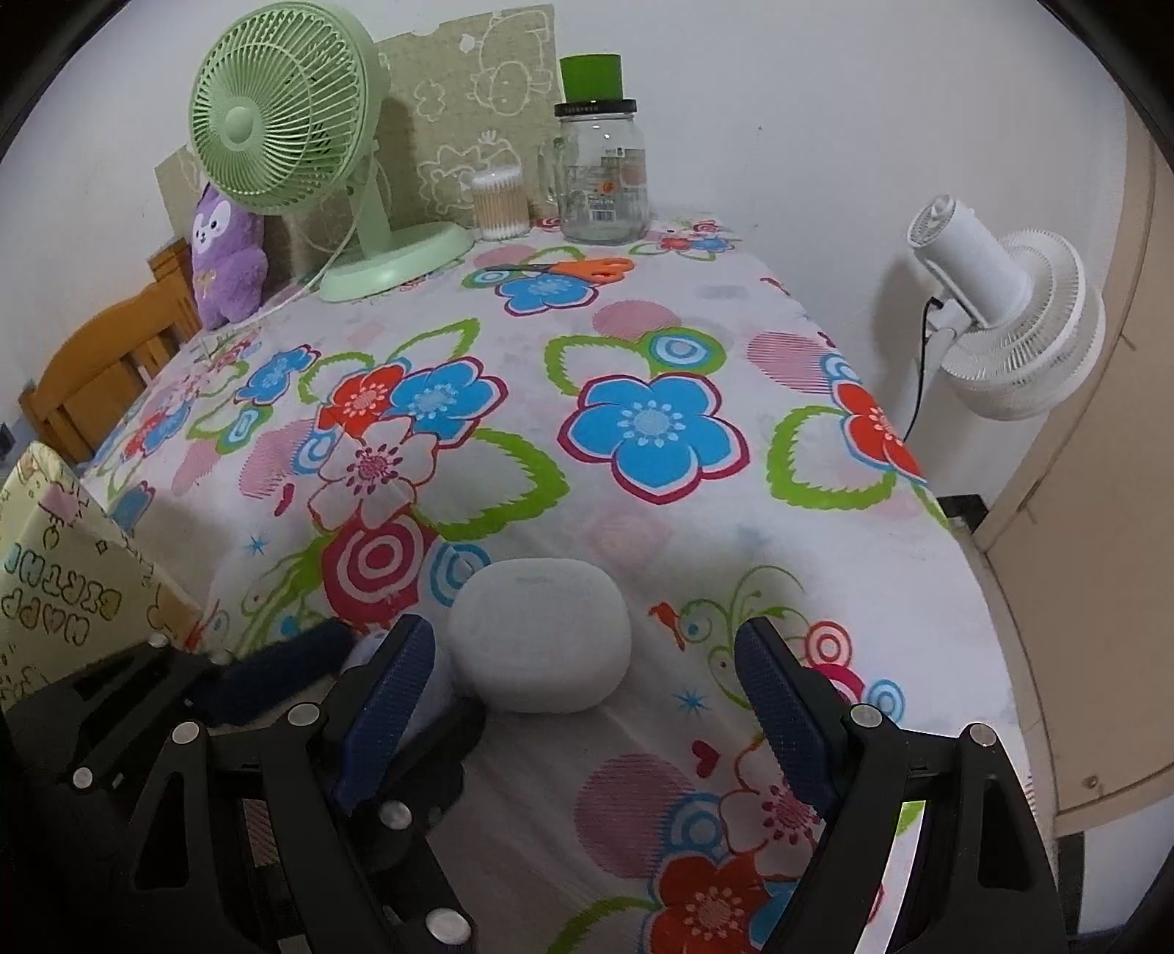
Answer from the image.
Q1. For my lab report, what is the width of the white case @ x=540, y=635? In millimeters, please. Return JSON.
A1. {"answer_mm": 52}

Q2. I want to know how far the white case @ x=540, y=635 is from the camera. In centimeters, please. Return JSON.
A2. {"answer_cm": 11.6}

